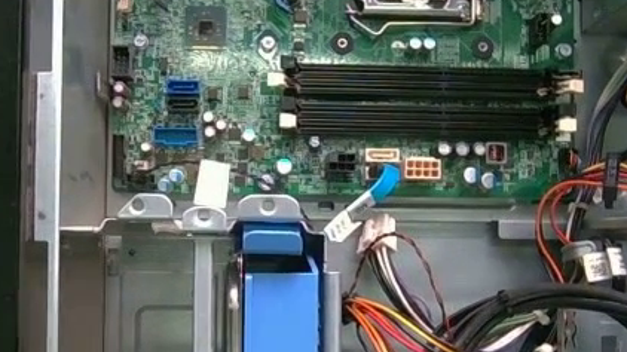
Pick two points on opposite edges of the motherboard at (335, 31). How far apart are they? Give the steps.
True size: about 24.8 cm
Edges: (113, 31), (574, 31)
Size in the image = 574 - 113 = 461 px
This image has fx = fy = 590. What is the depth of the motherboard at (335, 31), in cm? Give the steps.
Distance from the camera = focal length * true size / size in the image = 590 * 24.8 / 461 = 31.7 cm
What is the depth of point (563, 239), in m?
0.295
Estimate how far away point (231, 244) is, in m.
0.174
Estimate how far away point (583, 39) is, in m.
0.326
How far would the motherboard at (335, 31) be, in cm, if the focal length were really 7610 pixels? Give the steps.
Distance from the camera = focal length * true size / size in the image = 7610 * 24.8 / 461 = 409.4 cm
